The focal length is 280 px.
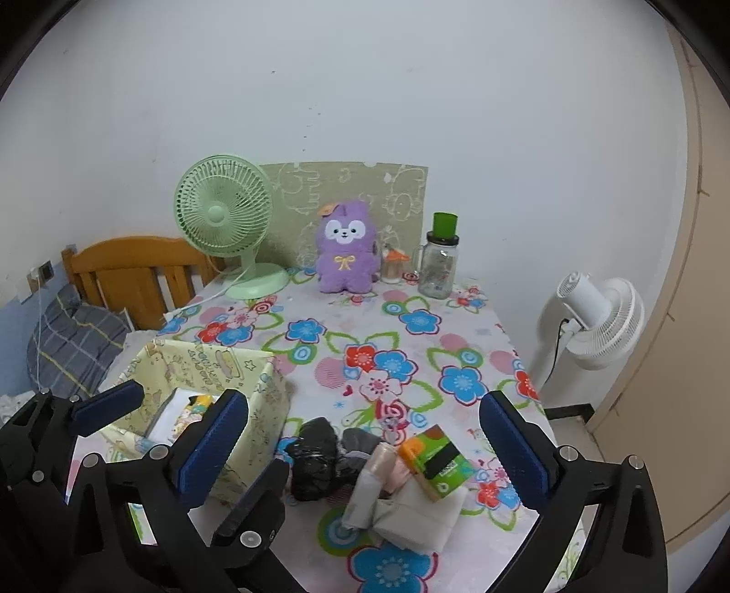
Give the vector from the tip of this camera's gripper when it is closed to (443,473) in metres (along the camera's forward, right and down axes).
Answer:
(0.106, 0.077, 0.121)

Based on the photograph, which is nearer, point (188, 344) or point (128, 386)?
point (128, 386)

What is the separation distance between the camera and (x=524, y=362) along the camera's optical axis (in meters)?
0.90

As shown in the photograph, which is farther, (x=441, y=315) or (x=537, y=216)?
(x=537, y=216)

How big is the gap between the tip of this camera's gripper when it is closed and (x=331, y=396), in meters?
0.27

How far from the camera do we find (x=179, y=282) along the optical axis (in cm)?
77.2

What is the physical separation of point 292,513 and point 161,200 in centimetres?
88.6

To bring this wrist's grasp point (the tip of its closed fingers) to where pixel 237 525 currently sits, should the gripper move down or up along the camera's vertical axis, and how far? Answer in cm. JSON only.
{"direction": "down", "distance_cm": 3.4}

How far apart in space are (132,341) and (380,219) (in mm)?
788

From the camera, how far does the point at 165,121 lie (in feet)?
1.70

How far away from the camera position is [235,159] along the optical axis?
1.390 ft

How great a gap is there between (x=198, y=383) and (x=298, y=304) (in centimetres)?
29.5

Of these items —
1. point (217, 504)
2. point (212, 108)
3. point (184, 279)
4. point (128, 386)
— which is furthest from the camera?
point (184, 279)

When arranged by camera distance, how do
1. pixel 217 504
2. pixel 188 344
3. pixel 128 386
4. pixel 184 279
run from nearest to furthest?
pixel 128 386
pixel 217 504
pixel 188 344
pixel 184 279

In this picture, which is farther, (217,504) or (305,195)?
(305,195)

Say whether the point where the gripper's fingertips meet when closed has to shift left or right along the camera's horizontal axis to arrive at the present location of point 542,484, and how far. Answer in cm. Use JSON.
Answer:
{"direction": "right", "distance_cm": 5.1}

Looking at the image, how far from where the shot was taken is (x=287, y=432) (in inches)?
12.82

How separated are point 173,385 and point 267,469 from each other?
0.35 metres

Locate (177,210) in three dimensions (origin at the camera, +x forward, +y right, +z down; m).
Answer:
(0.458, -0.380, -0.211)

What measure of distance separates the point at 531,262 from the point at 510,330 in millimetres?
243

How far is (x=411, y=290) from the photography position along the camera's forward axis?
0.66 m

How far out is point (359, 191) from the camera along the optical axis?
0.66 m

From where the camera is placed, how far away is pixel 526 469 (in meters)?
0.07

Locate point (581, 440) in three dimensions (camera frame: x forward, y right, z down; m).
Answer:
(0.981, 1.098, 0.644)

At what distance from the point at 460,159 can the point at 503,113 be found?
18.4 centimetres

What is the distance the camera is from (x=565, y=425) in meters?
1.08

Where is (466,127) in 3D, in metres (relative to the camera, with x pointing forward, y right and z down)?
(0.540, 0.251, -0.451)
